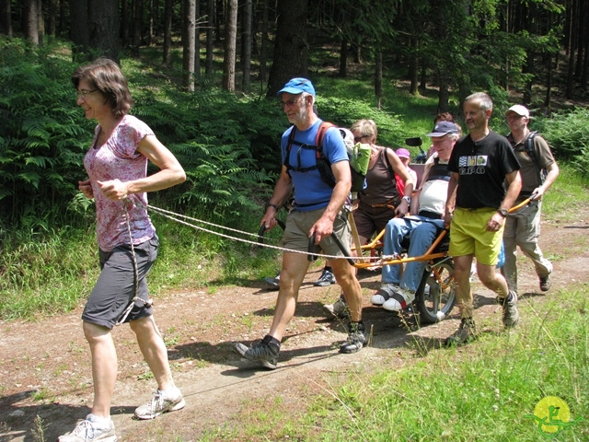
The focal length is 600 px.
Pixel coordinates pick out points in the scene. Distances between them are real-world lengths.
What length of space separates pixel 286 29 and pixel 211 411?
9752 mm

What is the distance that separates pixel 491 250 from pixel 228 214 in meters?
4.73

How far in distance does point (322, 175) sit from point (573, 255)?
609cm

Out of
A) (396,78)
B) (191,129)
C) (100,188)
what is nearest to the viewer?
(100,188)

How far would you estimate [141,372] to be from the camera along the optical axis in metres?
5.11

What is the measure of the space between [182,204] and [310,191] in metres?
4.35

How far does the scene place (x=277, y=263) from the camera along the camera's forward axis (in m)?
8.91

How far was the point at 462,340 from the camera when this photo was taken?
17.8 ft

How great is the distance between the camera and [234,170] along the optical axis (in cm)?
918

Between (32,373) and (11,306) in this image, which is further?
(11,306)

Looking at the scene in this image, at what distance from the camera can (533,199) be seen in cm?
666

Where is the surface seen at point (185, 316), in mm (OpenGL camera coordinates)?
(-1200, -1048, -6645)

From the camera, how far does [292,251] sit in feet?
16.9

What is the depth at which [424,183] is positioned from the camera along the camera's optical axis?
6.71 metres

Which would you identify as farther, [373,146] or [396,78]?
[396,78]

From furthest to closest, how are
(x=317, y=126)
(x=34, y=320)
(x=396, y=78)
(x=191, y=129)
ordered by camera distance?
(x=396, y=78) > (x=191, y=129) > (x=34, y=320) > (x=317, y=126)

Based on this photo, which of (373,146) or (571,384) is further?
(373,146)

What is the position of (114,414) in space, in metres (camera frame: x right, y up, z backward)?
(-1.28, -1.38, -4.31)

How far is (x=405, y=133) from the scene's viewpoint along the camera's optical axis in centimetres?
1461

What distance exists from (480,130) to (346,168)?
1304 millimetres

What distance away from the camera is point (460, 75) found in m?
14.3

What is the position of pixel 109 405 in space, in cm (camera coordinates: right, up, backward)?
(-118, -118, -386)

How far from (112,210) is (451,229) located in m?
3.12
